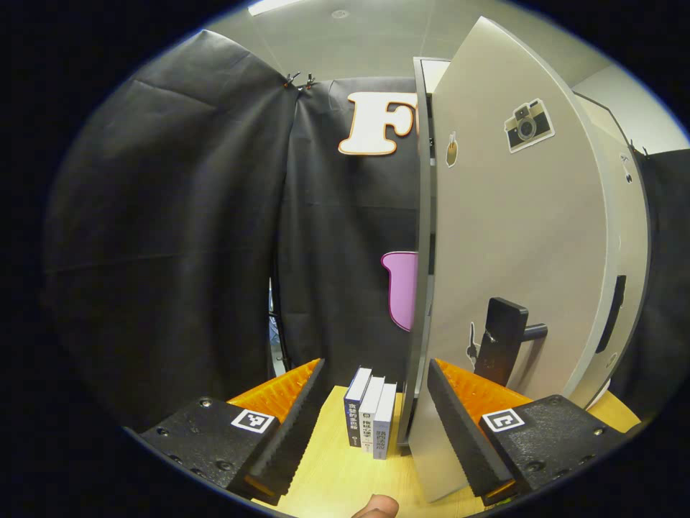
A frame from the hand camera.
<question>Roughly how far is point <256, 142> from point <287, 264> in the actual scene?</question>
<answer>41.7 centimeters</answer>
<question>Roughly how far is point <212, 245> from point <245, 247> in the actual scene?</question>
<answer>10.8 centimeters</answer>
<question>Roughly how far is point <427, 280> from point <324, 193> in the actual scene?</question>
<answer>48.4 centimeters</answer>
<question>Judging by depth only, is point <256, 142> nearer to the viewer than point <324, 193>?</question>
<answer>yes</answer>
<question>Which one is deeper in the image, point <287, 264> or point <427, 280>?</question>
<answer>point <287, 264></answer>
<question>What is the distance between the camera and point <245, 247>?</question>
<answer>55.1 centimeters</answer>
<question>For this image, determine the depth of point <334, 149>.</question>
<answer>64.5 centimeters</answer>
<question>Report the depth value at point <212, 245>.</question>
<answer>45.1 centimeters</answer>
